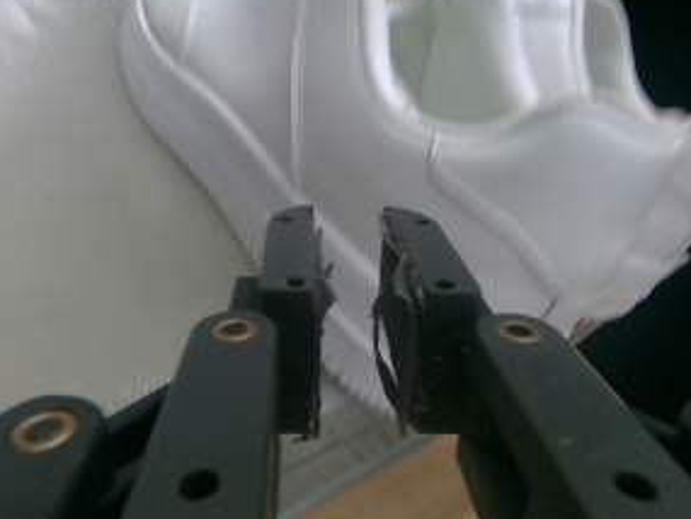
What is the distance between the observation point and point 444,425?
0.089m

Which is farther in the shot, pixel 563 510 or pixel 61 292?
pixel 61 292

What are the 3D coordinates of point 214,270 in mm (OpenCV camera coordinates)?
(-106, 9, 419)

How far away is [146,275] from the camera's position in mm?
384

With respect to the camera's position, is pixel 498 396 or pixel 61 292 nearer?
pixel 498 396

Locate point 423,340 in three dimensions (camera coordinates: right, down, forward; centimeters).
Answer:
(1.2, 1.3, 8.5)

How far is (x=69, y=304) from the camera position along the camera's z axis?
33.9cm

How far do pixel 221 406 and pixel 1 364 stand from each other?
0.302m

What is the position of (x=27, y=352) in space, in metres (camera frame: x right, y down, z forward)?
(-0.192, 0.056, 0.306)

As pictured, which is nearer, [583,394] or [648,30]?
[583,394]

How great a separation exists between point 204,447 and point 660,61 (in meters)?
1.274

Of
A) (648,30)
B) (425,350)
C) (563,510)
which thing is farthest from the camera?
(648,30)

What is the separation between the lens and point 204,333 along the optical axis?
0.242 ft

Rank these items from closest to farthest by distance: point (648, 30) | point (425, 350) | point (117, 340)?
1. point (425, 350)
2. point (117, 340)
3. point (648, 30)

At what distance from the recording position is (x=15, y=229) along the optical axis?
0.354 meters

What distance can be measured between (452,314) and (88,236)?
1.190ft

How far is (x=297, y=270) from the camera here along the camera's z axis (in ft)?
0.295

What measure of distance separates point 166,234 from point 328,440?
0.205 meters

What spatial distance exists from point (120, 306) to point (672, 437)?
0.352 m

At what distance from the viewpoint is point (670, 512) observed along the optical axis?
0.163 ft

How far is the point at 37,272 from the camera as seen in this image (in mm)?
342

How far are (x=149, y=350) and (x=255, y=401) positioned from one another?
0.312 meters

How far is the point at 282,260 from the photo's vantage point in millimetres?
93
